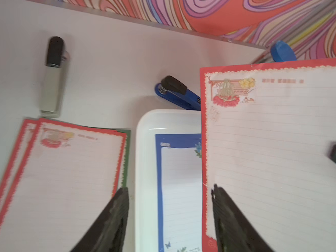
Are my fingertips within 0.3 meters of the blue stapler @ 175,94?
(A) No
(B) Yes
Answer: (A)
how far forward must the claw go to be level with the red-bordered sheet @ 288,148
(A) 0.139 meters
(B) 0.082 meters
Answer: (B)
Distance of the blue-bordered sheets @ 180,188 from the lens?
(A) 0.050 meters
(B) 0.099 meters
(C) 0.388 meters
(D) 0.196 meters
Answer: (C)
